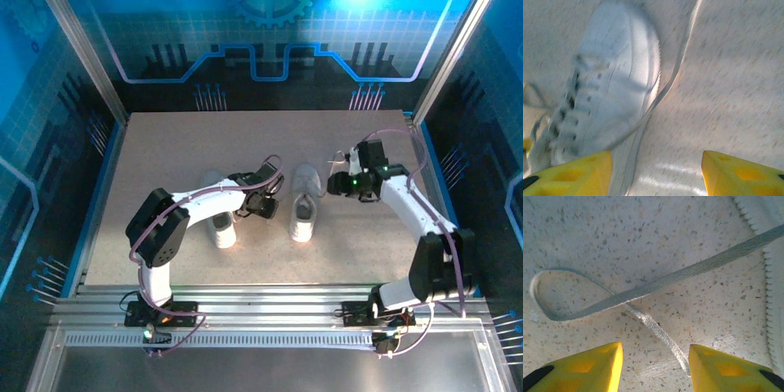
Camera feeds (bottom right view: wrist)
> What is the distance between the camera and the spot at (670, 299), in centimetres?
12.7 centimetres
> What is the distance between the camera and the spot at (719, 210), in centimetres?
12.2 centimetres
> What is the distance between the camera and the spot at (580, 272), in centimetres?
12.5 centimetres
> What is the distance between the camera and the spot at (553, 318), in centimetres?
12.7 centimetres
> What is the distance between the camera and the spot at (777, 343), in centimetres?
13.1 centimetres
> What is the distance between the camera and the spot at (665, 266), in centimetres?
12.5 centimetres
